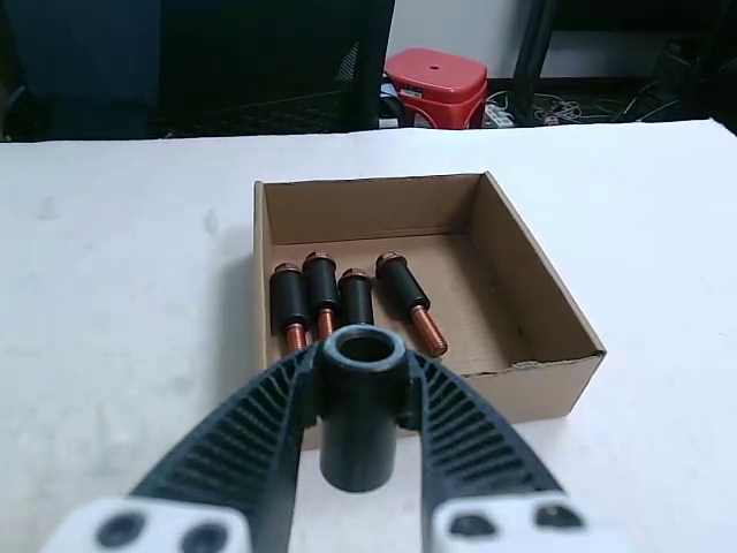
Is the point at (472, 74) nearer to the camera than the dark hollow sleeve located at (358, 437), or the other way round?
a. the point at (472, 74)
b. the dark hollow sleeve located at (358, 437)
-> b
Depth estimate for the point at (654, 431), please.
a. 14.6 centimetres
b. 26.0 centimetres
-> b
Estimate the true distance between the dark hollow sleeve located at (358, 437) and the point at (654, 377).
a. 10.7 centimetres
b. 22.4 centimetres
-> b
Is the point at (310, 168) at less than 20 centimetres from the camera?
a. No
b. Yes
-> a
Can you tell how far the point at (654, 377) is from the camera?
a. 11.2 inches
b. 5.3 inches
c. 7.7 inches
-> a
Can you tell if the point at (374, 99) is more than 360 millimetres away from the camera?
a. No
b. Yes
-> b
